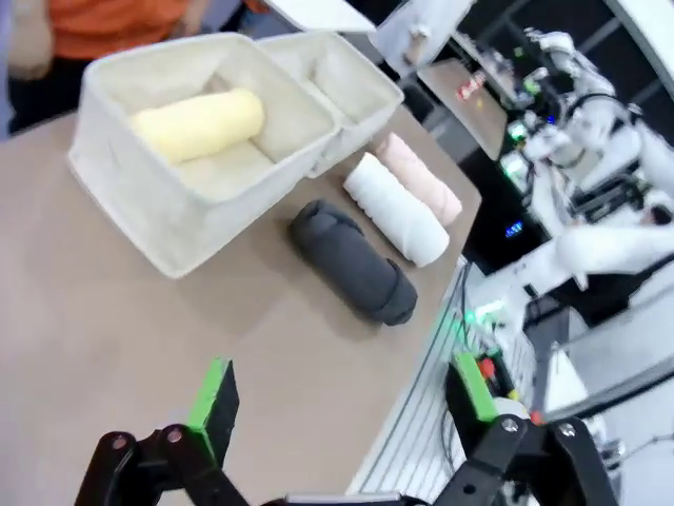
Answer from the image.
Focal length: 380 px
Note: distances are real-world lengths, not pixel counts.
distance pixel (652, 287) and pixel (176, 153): 286.7cm
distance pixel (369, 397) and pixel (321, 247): 20.9cm
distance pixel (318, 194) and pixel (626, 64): 399.7cm
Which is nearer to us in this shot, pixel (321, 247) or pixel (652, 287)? pixel (321, 247)
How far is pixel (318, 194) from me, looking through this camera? 62.0cm
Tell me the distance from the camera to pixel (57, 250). 32.5cm
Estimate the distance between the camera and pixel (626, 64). 264.5cm
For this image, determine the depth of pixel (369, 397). 48.2cm
